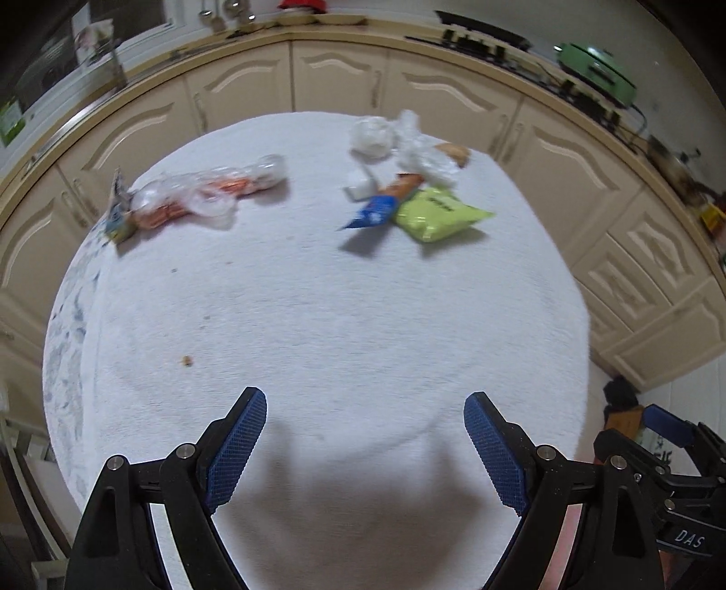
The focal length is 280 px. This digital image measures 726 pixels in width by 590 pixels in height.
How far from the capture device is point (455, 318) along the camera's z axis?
223 millimetres

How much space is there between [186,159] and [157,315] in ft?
0.870

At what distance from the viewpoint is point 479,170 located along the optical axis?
0.315 metres

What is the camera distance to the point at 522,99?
482 mm

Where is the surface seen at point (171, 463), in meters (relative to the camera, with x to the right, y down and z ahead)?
(-0.056, 0.043, 0.063)

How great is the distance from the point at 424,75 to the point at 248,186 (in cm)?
69.6

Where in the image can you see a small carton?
(117, 213)

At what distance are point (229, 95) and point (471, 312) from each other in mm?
941

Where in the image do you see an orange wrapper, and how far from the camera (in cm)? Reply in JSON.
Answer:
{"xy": [402, 185], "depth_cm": 26.9}

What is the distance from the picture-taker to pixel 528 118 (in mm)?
515

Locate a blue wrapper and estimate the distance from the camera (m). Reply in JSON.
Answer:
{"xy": [374, 212], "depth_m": 0.237}

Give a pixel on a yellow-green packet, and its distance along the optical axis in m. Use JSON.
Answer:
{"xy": [436, 218], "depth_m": 0.247}

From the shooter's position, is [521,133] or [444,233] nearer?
[444,233]

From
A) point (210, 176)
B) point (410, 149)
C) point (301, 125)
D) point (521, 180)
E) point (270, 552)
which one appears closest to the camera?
point (270, 552)

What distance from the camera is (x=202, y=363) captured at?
0.188 m

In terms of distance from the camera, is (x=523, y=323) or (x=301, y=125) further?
(x=301, y=125)

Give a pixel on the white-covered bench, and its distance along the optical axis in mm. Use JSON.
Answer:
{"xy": [317, 317], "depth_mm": 215}

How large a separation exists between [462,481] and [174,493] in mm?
170

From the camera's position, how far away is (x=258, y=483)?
5.98 inches

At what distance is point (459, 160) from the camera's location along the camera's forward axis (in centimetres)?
31.2

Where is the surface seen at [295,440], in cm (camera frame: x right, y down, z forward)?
(-4.4, 8.0, 17.0)

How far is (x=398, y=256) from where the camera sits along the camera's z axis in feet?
0.816
